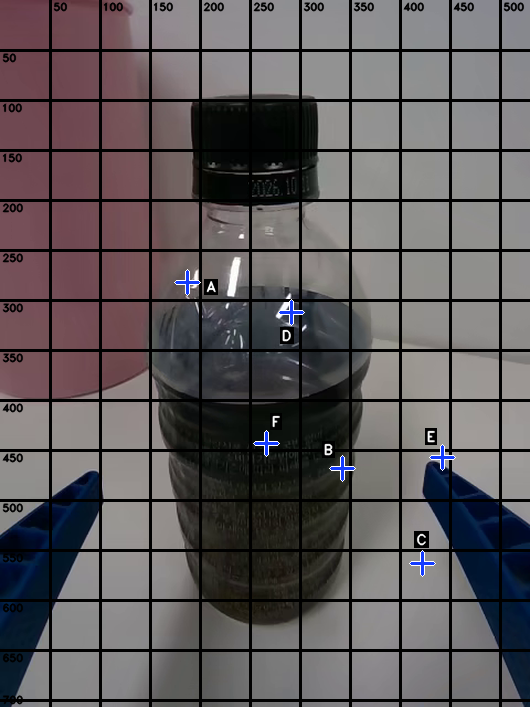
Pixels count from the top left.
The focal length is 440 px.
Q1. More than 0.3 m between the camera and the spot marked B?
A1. No.

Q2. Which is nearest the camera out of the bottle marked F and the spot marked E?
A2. The bottle marked F.

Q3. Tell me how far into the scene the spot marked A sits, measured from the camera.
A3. 0.116 m.

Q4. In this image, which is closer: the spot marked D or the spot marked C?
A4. The spot marked D.

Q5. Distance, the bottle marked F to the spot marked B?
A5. 0.036 m.

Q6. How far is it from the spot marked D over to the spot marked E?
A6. 0.179 m.

